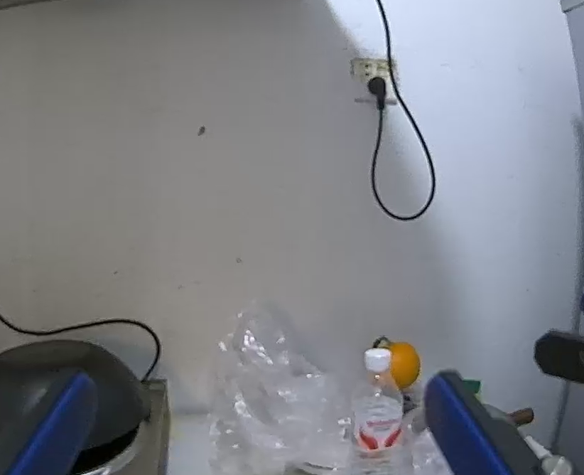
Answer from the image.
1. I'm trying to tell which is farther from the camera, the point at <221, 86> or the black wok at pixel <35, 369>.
The point at <221, 86>.
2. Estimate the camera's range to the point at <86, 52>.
0.702 metres.
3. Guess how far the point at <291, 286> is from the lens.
0.803 metres.
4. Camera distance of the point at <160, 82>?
0.733 metres.
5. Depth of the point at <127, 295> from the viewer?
0.751 metres.
